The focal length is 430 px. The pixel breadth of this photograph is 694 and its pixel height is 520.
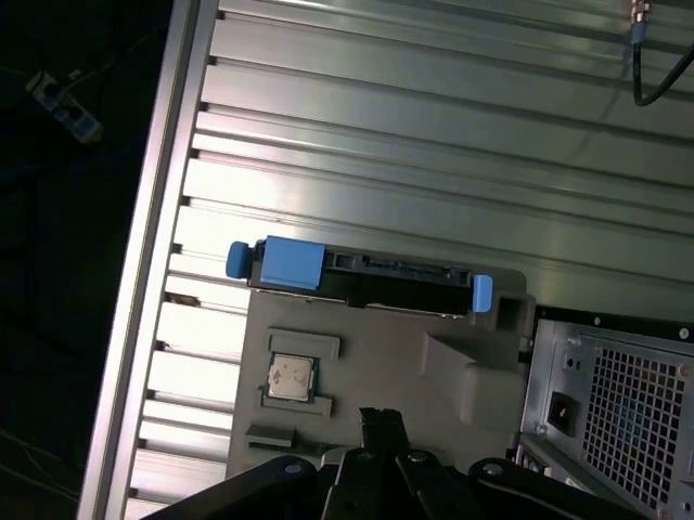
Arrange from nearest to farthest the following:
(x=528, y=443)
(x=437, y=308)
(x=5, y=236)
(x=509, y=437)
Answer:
(x=437, y=308) → (x=528, y=443) → (x=509, y=437) → (x=5, y=236)

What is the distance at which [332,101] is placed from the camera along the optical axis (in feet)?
1.17

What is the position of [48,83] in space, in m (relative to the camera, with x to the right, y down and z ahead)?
(-0.809, -0.493, 1.148)

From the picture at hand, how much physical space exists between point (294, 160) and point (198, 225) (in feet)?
0.31

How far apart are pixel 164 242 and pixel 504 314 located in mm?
277

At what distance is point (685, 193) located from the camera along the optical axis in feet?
1.17

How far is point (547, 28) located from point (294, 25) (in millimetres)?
215

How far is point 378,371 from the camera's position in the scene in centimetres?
34.0

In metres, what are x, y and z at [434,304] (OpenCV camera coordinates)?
(0.039, 0.018, 0.191)

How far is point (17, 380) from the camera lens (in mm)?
1141

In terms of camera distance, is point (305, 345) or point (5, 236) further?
point (5, 236)

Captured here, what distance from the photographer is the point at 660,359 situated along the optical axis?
0.23 metres

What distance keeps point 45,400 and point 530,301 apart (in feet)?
4.30

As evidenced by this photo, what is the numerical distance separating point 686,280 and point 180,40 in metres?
0.47

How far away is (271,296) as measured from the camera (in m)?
0.34

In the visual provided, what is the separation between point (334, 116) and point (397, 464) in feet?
0.99

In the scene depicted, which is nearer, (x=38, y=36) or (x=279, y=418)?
(x=279, y=418)

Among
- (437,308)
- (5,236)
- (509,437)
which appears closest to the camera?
(437,308)

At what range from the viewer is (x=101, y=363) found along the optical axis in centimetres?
114.5

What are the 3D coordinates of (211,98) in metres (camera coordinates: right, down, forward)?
(-0.112, -0.139, 0.353)

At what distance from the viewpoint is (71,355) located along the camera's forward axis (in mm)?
1143

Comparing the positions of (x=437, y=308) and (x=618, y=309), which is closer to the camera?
(x=437, y=308)

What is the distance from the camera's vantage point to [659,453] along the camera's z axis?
216mm
